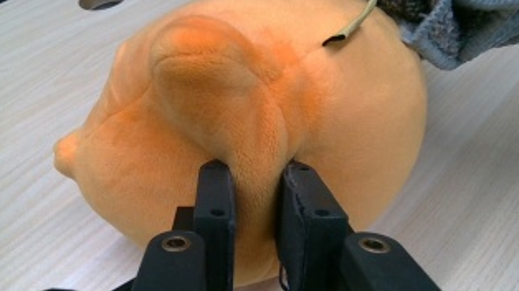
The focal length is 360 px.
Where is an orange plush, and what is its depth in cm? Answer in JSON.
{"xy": [228, 90], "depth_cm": 9.0}
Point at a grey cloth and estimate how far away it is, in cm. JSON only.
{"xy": [465, 14], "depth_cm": 13.5}
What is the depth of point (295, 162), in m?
0.100
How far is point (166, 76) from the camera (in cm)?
9.0
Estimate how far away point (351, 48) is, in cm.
10.4
